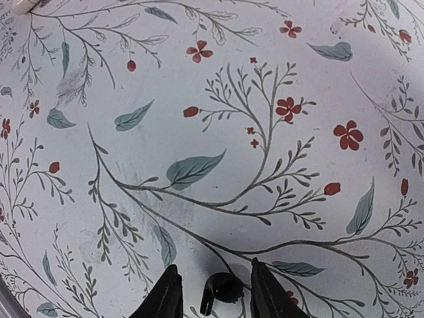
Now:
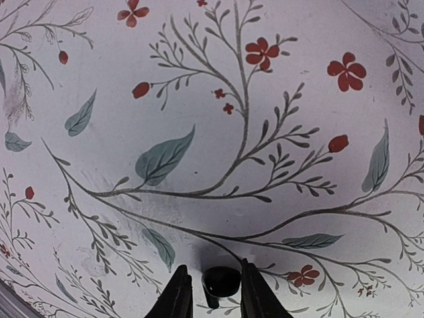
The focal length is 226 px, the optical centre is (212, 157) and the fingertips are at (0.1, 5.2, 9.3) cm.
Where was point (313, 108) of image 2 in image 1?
[317, 157]
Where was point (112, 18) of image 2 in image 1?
[182, 50]
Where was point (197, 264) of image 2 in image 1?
[193, 268]
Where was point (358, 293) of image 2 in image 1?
out of view
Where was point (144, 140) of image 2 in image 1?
[181, 150]
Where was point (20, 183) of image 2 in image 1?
[48, 156]
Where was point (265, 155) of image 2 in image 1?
[274, 185]
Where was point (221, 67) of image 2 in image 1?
[256, 111]
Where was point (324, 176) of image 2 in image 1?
[317, 213]
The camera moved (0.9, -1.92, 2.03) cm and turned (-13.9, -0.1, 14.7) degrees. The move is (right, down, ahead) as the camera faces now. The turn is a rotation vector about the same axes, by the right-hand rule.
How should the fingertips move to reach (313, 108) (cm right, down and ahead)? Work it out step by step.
Match in image 1: (317, 157)
Lens distortion: large, but it mostly cancels out here
With the camera's turn undone = (317, 157) rotated by (13.9, 0.1, -14.7) degrees = (311, 73)
Disparity in y = 73 - 108 = -35 px
Pixels from centre = 73 - 157 = -84 px
Depth = (focal length · move down - pixels from centre · move ahead) / disparity = (226 · (-1.92) - (-84) · 2.03) / (-35) = (-433.92 - (-170.52)) / (-35) = -263.4 / (-35) = 7.5 cm
Right of the camera ≈ 3.7 cm
Down from the camera ≈ -1.8 cm
Offset = (right, down, depth) - fingertips = (3.7, -1.8, 7.5) - (0.1, 5.2, 9.3) = (3.6, -7.0, -1.8) cm
If I closed now, would that point be between the fingertips? no
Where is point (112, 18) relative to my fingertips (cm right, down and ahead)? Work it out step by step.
Match in image 1: (182, 50)
Lens distortion: too large to triangulate
Depth ≈ 8.1 cm
Right of the camera ≈ -4.5 cm
Down from the camera ≈ -6.2 cm
Offset = (right, down, depth) - fingertips = (-4.5, -6.2, 8.1) - (0.1, 5.2, 9.3) = (-4.6, -11.4, -1.2) cm
If I closed now, would that point be between the fingertips? no
